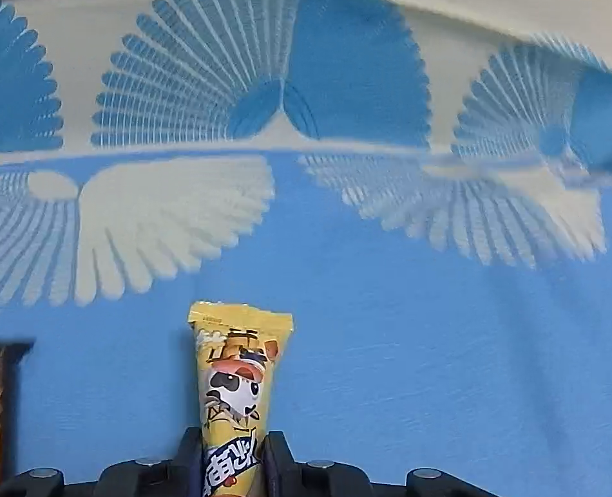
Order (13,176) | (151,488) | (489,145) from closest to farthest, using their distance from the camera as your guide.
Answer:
(151,488)
(13,176)
(489,145)

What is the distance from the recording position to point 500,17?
1.267 feet

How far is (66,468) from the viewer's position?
13.6 centimetres

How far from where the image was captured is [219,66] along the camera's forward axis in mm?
340

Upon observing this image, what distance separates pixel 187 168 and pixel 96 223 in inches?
3.41

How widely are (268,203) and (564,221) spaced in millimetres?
227

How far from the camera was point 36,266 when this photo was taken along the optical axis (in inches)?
8.94

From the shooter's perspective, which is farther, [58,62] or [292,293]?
[58,62]

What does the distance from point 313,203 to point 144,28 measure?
17.8 centimetres

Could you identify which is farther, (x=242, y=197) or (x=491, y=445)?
(x=242, y=197)

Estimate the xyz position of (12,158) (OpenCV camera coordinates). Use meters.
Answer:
(-0.215, -0.076, 0.311)

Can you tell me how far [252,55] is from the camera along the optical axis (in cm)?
34.4

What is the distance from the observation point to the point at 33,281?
0.217 metres

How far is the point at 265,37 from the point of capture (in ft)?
1.123

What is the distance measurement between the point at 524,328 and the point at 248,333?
151 mm

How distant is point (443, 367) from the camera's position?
7.88 inches

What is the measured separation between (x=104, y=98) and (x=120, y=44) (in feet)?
0.138

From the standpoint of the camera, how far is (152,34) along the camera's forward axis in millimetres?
316

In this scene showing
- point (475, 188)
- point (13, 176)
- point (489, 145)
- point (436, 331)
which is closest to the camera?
point (436, 331)

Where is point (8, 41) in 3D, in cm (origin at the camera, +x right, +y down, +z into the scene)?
(-20.7, -16.3, 28.1)

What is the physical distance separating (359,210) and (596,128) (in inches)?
13.17

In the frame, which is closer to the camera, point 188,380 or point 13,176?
point 188,380

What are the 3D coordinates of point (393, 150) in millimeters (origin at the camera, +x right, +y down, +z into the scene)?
(74, -83, 399)
